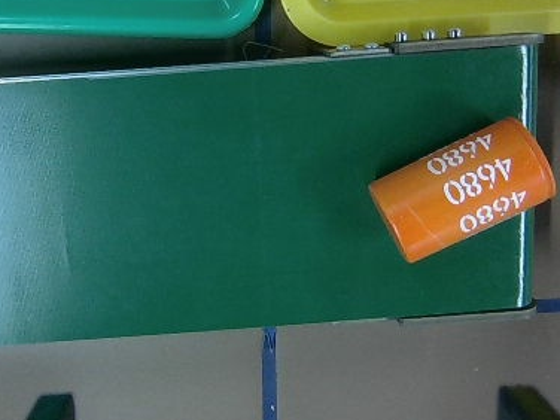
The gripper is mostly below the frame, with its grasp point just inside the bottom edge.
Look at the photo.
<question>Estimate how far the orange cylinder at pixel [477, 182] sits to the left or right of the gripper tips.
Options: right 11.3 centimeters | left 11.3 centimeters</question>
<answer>right 11.3 centimeters</answer>
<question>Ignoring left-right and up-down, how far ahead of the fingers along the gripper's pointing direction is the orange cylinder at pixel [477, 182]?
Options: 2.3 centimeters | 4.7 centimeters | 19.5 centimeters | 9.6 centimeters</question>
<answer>19.5 centimeters</answer>
